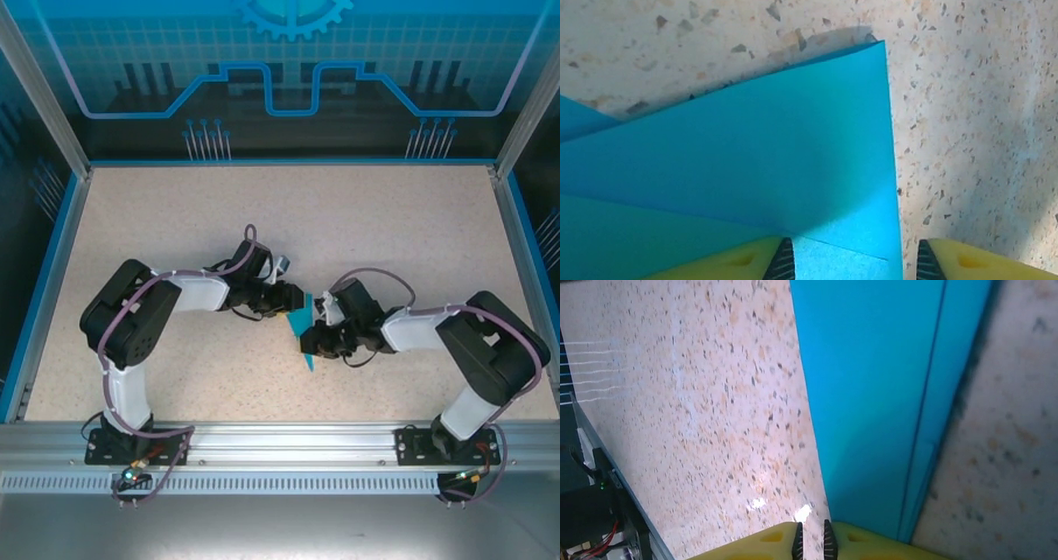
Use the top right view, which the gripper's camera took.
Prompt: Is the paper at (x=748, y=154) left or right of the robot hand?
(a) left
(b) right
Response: a

